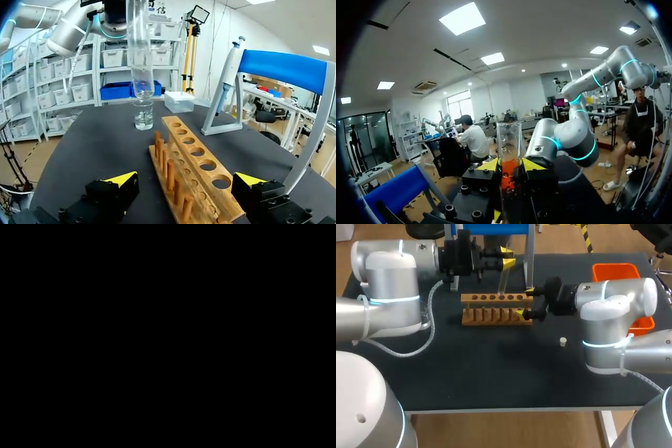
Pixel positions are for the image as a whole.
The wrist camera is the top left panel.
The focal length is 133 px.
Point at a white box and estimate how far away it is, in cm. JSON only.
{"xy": [179, 100], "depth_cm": 54.2}
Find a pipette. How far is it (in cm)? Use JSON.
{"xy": [227, 75], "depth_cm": 30.3}
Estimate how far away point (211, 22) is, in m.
2.039
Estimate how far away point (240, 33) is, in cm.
234.9
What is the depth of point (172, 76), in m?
2.141
